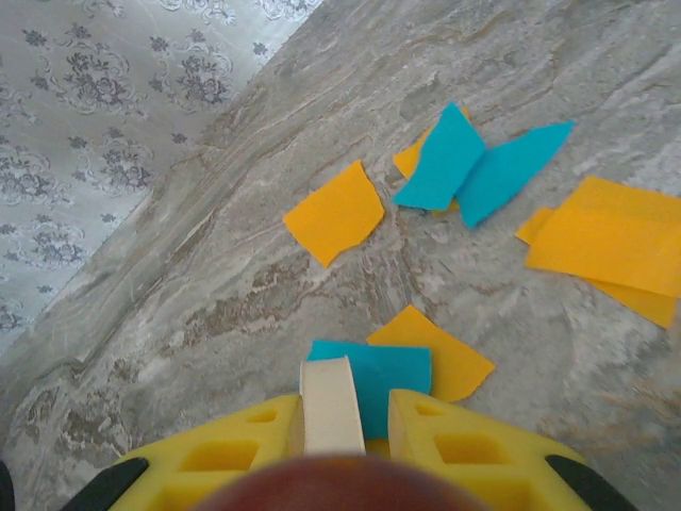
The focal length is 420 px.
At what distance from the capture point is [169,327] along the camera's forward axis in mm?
323

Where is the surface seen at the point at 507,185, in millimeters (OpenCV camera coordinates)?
(82, -35, 206)

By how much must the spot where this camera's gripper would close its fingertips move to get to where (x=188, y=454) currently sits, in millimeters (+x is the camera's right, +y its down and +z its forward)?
(-26, -3, -26)

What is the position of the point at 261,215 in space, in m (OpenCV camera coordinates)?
(-0.060, -0.030, 0.311)

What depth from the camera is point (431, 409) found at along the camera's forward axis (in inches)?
3.20

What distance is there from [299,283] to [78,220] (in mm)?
295

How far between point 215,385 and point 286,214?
124mm

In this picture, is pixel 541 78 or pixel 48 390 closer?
pixel 541 78

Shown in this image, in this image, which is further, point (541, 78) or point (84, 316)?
point (84, 316)

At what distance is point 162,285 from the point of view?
35.1 cm

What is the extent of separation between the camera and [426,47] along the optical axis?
279mm

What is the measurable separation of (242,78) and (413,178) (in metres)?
0.241

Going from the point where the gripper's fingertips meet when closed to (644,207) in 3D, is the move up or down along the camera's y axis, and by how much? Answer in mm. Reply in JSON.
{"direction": "up", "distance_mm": 55}

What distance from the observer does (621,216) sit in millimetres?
172

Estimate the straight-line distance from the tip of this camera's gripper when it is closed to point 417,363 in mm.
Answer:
105

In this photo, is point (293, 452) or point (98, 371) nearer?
point (293, 452)

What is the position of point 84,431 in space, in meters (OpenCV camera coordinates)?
(-0.209, 0.143, 0.334)

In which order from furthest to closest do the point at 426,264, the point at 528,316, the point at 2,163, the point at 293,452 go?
the point at 2,163 > the point at 426,264 > the point at 528,316 > the point at 293,452

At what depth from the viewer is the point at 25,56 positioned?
0.317m

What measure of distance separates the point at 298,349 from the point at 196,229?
0.168 meters

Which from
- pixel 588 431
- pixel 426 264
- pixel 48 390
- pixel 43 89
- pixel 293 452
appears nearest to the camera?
pixel 293 452

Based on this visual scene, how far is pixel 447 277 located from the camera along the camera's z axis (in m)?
0.207

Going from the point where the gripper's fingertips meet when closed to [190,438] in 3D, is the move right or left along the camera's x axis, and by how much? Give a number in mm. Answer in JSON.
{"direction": "left", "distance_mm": 27}

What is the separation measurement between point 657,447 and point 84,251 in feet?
1.631

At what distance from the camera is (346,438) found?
149 mm

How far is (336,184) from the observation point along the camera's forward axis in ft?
0.909

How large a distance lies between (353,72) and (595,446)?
27.7 centimetres
